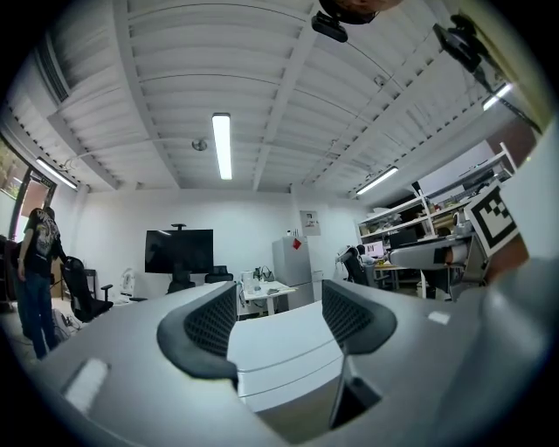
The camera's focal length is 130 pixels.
Question: How far is point 363,322 from me, looking through this camera? Give it in m. Round it. Answer in JSON.
Answer: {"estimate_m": 0.05}

Question: What depth would a depth sensor at the camera report for point 365,326? Give it in m. Round it. Answer in JSON.
Answer: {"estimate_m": 0.05}

